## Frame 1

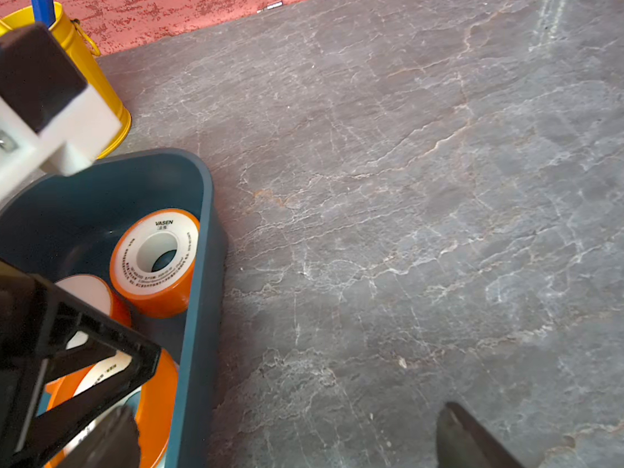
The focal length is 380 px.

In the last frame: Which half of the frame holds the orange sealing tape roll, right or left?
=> left
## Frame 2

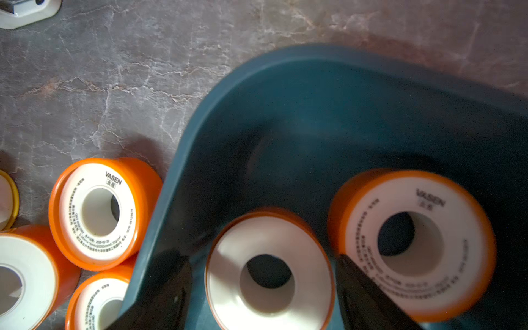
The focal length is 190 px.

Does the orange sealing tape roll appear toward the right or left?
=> left
